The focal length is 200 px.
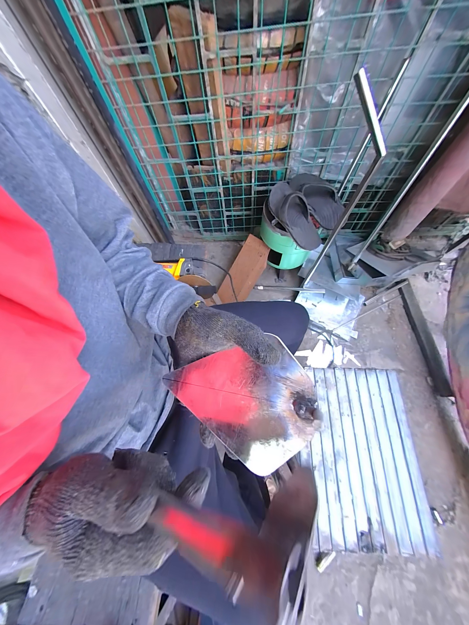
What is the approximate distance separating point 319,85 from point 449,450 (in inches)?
52.22

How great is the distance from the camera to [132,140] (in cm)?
71.5

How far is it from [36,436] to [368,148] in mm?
1104

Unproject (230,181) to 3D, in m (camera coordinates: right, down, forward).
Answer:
(-0.019, -0.568, 0.879)

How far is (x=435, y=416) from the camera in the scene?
2.670 ft

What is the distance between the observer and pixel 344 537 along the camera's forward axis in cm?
40.1

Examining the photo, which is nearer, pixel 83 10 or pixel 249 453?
pixel 249 453

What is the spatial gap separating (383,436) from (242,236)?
102.4 centimetres

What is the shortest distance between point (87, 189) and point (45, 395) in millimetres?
203

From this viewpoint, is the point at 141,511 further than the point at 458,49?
No

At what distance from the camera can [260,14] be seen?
491 millimetres

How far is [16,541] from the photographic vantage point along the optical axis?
0.167 metres

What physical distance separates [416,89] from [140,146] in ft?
2.927

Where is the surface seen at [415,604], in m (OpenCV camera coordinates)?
(0.560, 0.906, 0.627)

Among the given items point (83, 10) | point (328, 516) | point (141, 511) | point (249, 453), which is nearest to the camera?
point (141, 511)

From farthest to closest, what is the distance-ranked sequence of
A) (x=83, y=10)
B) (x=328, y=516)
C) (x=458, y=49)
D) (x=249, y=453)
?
(x=458, y=49) > (x=83, y=10) > (x=328, y=516) > (x=249, y=453)

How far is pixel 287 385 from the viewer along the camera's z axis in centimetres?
18.3

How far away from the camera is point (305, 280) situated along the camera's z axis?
0.951 m

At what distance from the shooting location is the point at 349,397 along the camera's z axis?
1.625 feet

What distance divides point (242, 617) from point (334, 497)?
0.801 feet

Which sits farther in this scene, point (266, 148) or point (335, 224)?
point (266, 148)

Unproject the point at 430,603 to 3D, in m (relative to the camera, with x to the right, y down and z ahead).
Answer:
(0.607, 0.902, 0.628)

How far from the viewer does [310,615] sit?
2.009 feet
